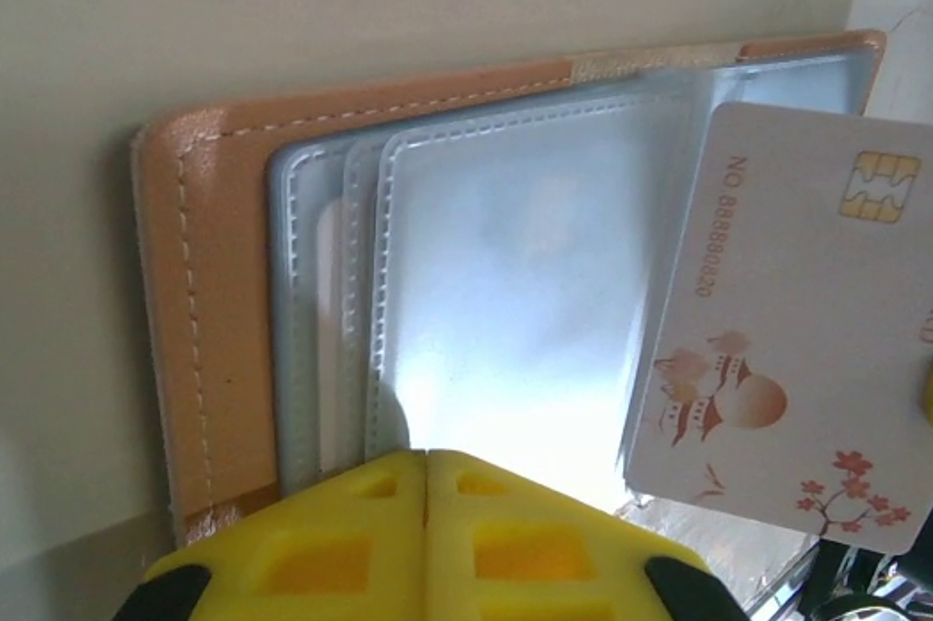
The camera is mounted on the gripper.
[request] Is more or less of the pale card seen at <805, 317> found on the photo's right half than on its left half?
[reply] more
[request] Sweeping a sheet leftward across the whole view, which ends up covered first: the pale card seen at <805, 317> or the open brown wallet?
[reply] the pale card
